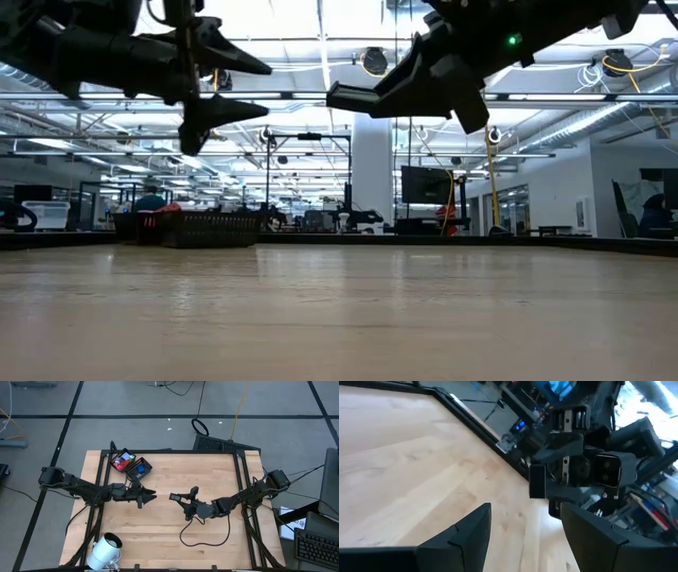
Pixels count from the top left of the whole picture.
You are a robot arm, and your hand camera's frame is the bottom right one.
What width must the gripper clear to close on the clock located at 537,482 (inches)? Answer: The span of the clock located at 537,482 from edge to edge is 0.6 in.
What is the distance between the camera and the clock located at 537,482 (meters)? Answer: Along the camera's viewing axis, the clock located at 537,482 is 0.172 m out.
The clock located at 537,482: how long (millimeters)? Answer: A ruler laid along the clock located at 537,482 would read about 33 mm.
